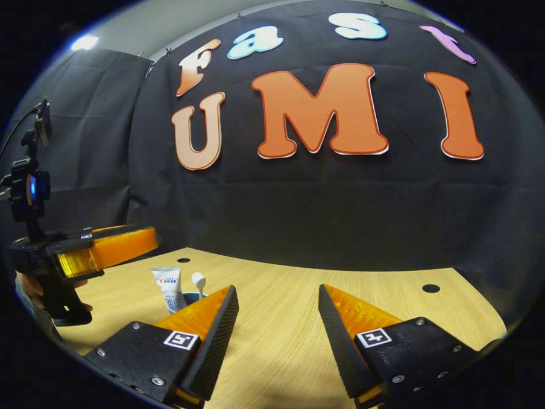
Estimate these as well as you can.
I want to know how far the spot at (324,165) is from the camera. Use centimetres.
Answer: 51.3 cm.
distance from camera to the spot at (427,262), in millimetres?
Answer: 449 mm.
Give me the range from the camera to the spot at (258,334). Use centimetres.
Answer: 30.5 cm.
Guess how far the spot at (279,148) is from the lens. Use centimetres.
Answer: 54.3 cm.
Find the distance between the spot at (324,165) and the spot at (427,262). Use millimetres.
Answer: 494 mm.
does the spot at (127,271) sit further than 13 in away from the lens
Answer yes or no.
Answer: Yes.
